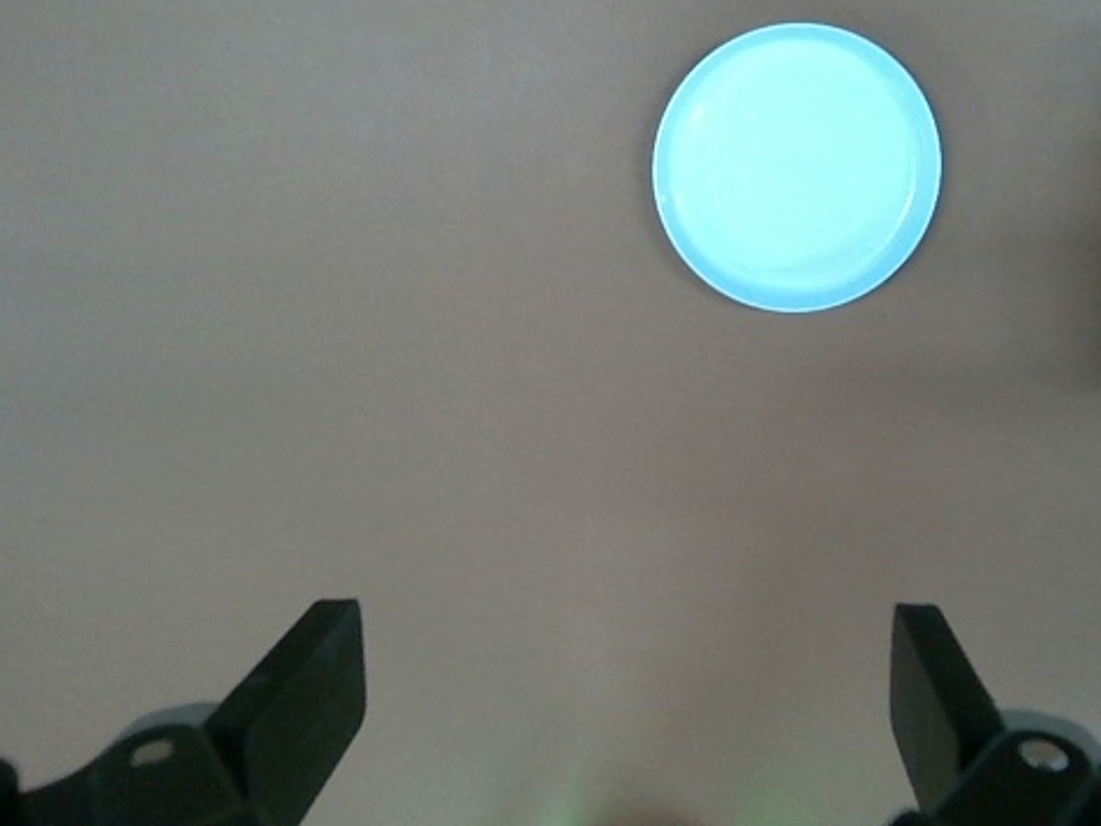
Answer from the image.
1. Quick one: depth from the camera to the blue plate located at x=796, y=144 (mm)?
590
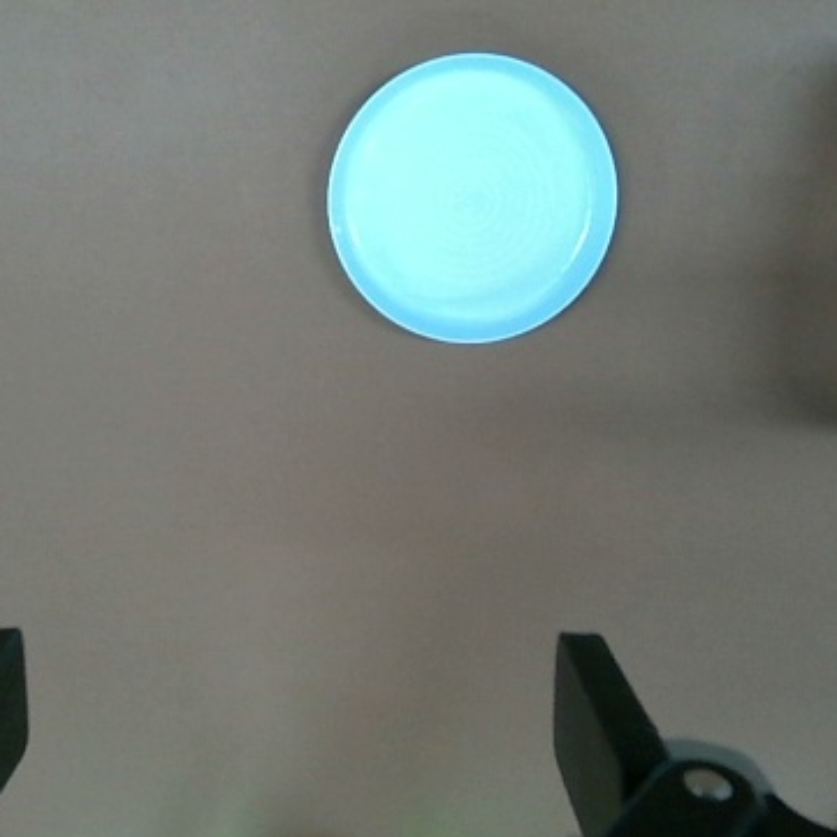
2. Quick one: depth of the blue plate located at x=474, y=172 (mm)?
589
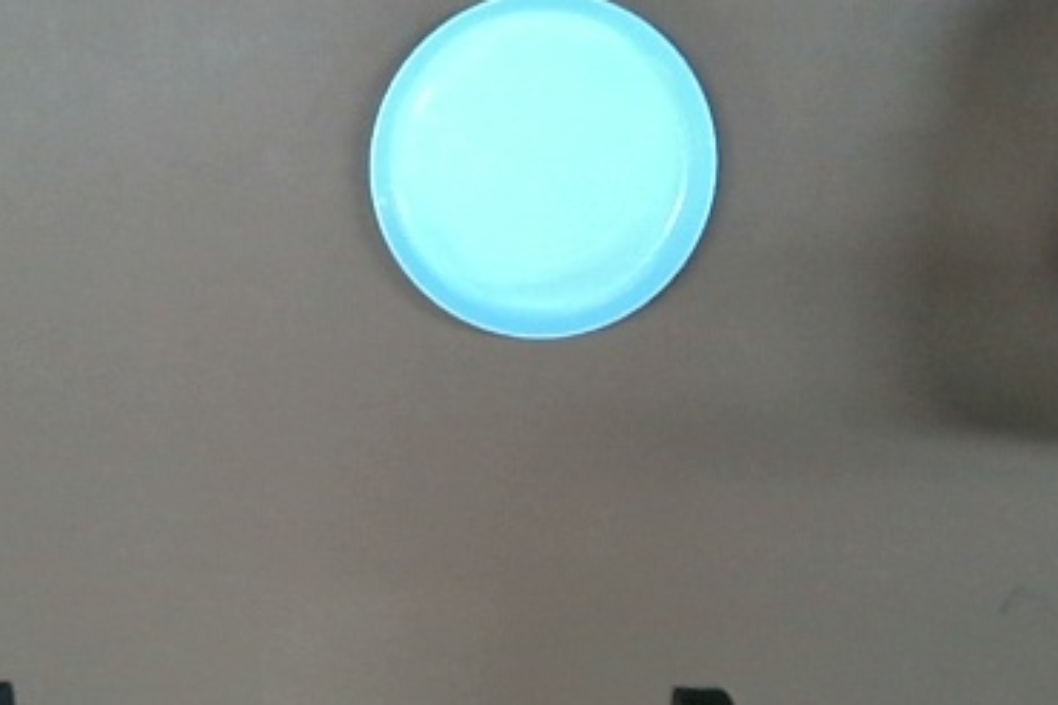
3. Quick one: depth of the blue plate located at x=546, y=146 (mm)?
605
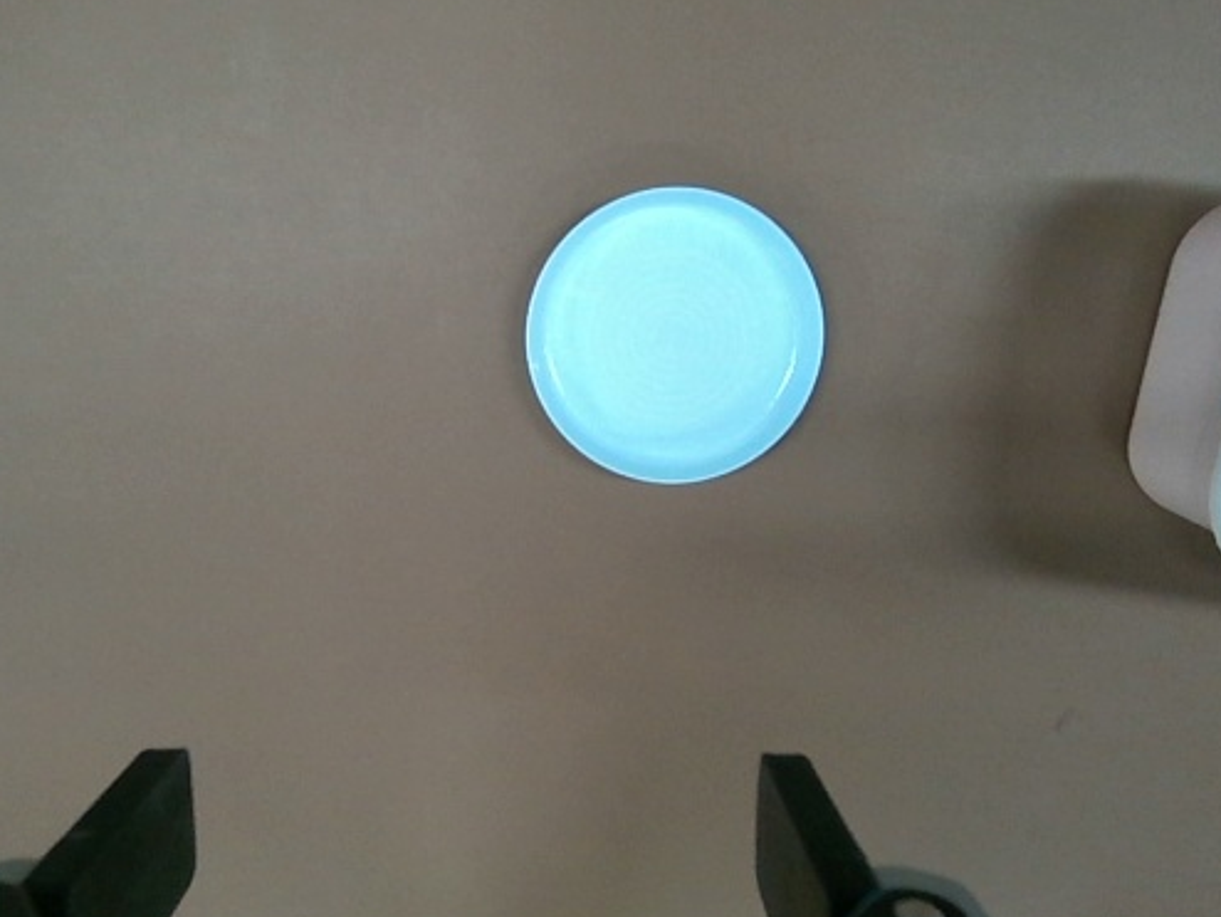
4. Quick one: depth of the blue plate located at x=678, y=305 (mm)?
612
